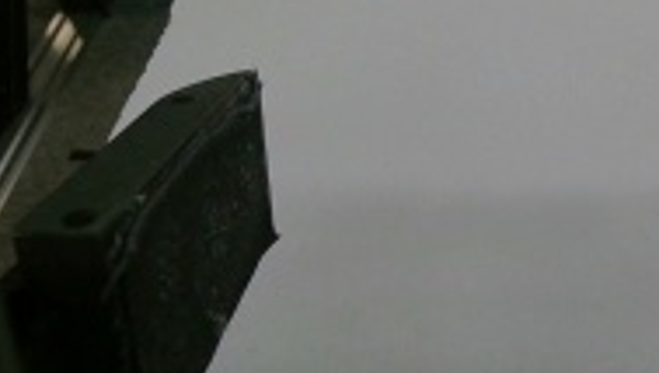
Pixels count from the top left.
Checking: how far is the spot at pixel (500, 238) from my camera right now (cm)?
Answer:
Roughly 17.0 centimeters
which one closer to camera, the spot at pixel (151, 224) or the spot at pixel (29, 43)?
Answer:
The spot at pixel (151, 224)
the camera and the spot at pixel (538, 325) less than 8 centimeters apart? Answer yes or no.
Answer:
No
Give me the range from the camera to the spot at pixel (116, 263). Use cm.
Answer:
Roughly 7.3 centimeters
